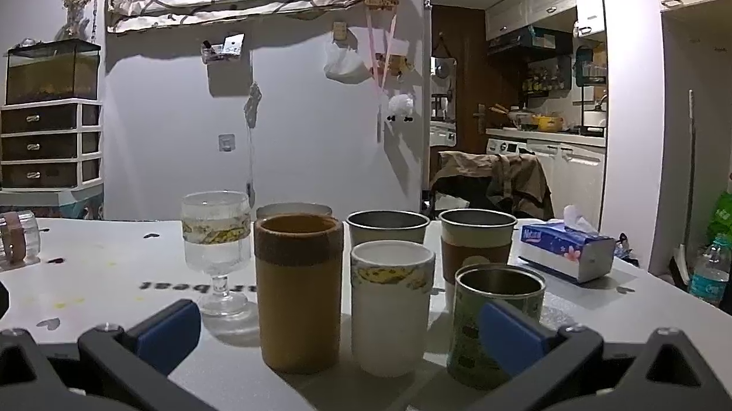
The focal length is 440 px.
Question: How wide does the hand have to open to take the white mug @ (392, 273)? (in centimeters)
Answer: Approximately 5.8 centimeters.

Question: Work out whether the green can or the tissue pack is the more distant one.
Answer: The tissue pack.

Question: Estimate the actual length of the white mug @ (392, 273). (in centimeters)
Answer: Approximately 10.9 centimeters.

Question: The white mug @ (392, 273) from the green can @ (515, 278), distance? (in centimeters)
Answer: Approximately 11.7 centimeters.

